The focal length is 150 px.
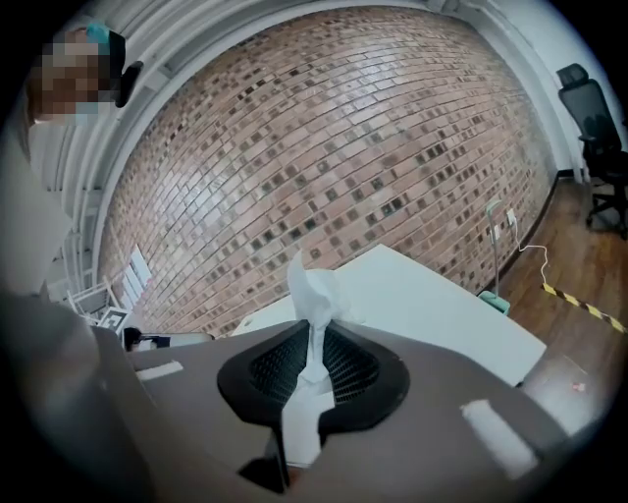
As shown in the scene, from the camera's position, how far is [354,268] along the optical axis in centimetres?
53.2

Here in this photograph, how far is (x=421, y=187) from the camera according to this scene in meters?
0.53

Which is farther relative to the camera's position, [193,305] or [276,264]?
[193,305]

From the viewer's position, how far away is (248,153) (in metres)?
0.55

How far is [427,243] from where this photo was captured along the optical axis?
58.1 centimetres

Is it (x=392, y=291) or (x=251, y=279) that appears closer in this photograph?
(x=392, y=291)

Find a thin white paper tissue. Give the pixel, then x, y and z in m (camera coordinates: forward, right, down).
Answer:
[316,296], at (0.108, 0.000, 0.035)

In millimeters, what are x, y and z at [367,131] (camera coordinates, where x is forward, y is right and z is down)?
(503, 215, -495)

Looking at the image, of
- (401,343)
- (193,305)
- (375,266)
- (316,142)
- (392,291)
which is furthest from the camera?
(193,305)

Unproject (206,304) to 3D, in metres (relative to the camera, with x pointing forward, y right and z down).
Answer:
(0.727, -0.649, 0.325)

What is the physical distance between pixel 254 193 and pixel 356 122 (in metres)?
0.53

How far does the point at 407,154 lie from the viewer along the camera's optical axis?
0.51 metres

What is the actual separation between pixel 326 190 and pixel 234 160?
44.5 centimetres

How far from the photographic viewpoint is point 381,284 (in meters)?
0.36

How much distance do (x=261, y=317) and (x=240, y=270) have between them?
24.4 cm

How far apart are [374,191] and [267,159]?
46.6cm

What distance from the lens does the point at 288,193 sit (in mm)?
579

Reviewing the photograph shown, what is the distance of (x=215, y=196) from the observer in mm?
598
